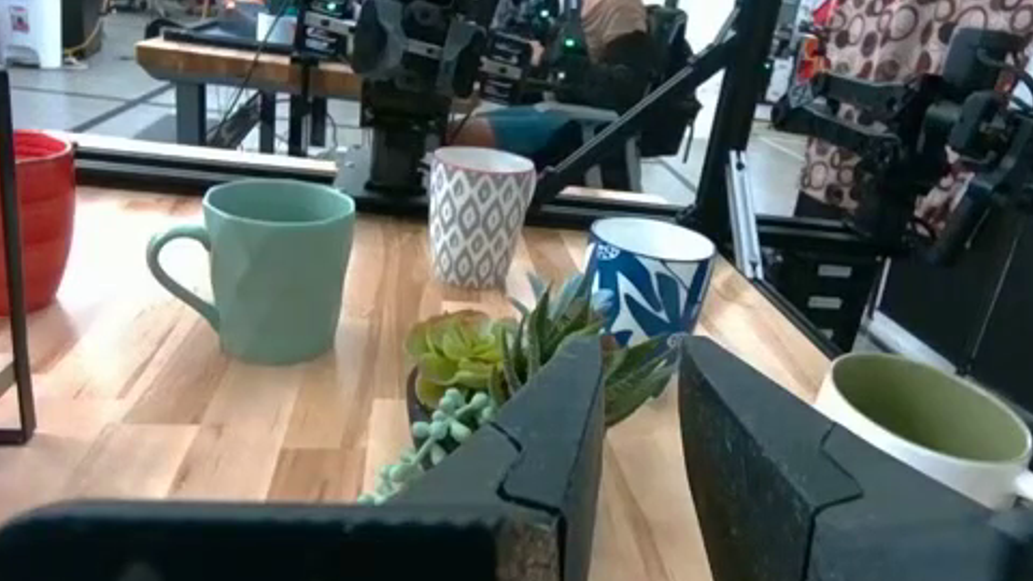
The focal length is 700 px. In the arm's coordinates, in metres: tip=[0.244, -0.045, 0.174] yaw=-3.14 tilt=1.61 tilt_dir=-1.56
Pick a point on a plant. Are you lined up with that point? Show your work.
Plant: at (455, 345)
Going straight down, the gripper lands: below the image
Gap right in the image ~ -0.061 m
Gap up in the image ~ 0.211 m
Image right, in the arm's axes = (cos(yaw), sin(yaw)) = (cos(-3.14), sin(-3.14)) = (-1.000, -0.002)
Image up, in the arm's axes = (-sin(yaw), cos(yaw)) = (0.002, -1.000)
Move = gap right * image right + gap up * image up = -0.061 * (-1.000, -0.002) + 0.211 * (0.002, -1.000) = (0.061, -0.211) m
Goal = tip + move = (0.244, -0.045) + (0.061, -0.211) = (0.305, -0.256) m
Distance to move = sqrt(0.061**2 + (-0.211)**2) = 0.220 m
Lined up (within 0.02 m)? 0.220 >= 0.02, so no
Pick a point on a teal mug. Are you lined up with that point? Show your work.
Teal mug: at (272, 233)
Going straight down, the gripper lands: below the image
Gap right in the image ~ -0.181 m
Gap up in the image ~ 0.281 m
Image right, in the arm's axes = (cos(yaw), sin(yaw)) = (cos(-3.14), sin(-3.14)) = (-1.000, -0.002)
Image up, in the arm's axes = (-sin(yaw), cos(yaw)) = (0.002, -1.000)
Move = gap right * image right + gap up * image up = -0.181 * (-1.000, -0.002) + 0.281 * (0.002, -1.000) = (0.182, -0.281) m
Goal = tip + move = (0.244, -0.045) + (0.182, -0.281) = (0.426, -0.326) m
Distance to move = sqrt(0.182**2 + (-0.281)**2) = 0.335 m
Lined up (within 0.02 m)? 0.335 >= 0.02, so no
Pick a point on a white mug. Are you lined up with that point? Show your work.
White mug: at (922, 414)
Going straight down, the gripper lands: below the image
Gap right in the image ~ 0.191 m
Gap up in the image ~ 0.234 m
Image right, in the arm's axes = (cos(yaw), sin(yaw)) = (cos(-3.14), sin(-3.14)) = (-1.000, -0.002)
Image up, in the arm's axes = (-sin(yaw), cos(yaw)) = (0.002, -1.000)
Move = gap right * image right + gap up * image up = 0.191 * (-1.000, -0.002) + 0.234 * (0.002, -1.000) = (-0.191, -0.234) m
Goal = tip + move = (0.244, -0.045) + (-0.191, -0.234) = (0.053, -0.279) m
Distance to move = sqrt((-0.191)**2 + (-0.234)**2) = 0.302 m
Lined up (within 0.02 m)? 0.302 >= 0.02, so no
